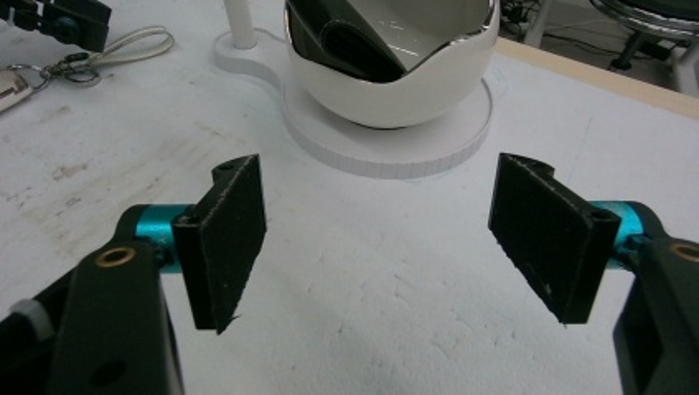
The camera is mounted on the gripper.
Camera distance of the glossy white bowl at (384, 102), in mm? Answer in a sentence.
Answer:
The glossy white bowl at (384, 102) appears at a camera distance of 205 mm.
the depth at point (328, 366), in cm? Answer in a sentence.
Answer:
In camera coordinates, point (328, 366) has a depth of 17.0 cm.
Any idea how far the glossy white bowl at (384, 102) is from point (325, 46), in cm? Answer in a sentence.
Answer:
The real-world distance between the glossy white bowl at (384, 102) and point (325, 46) is approximately 4.9 cm.
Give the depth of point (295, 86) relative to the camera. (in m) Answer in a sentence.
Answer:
Measured from the camera, point (295, 86) is 0.287 m away.
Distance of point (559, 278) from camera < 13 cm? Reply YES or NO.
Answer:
YES.
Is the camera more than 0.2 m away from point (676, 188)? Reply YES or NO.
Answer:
YES.
